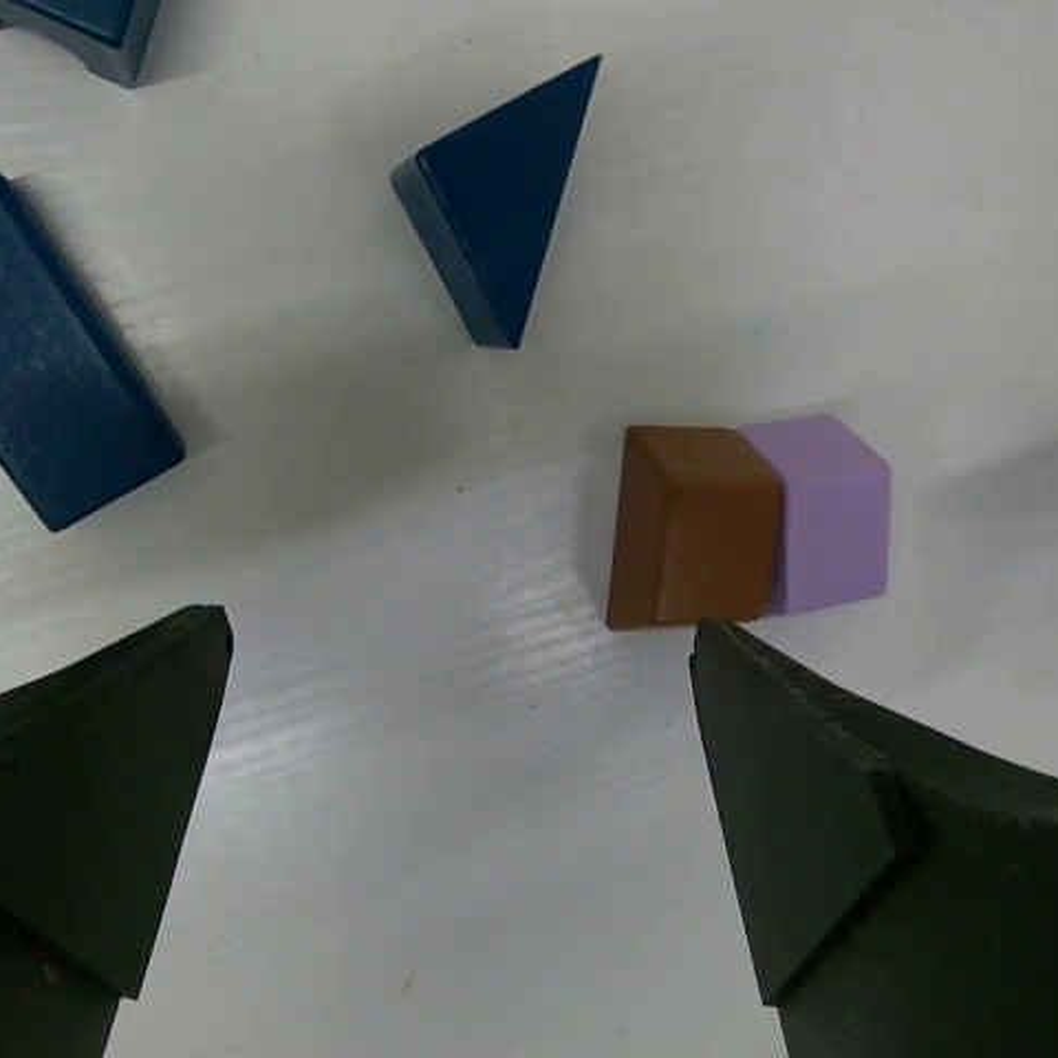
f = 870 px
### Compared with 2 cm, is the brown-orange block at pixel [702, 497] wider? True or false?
True

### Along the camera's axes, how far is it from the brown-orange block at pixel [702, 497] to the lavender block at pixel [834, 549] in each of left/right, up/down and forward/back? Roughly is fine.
Right: 4 cm, then down: 1 cm, then forward: 1 cm

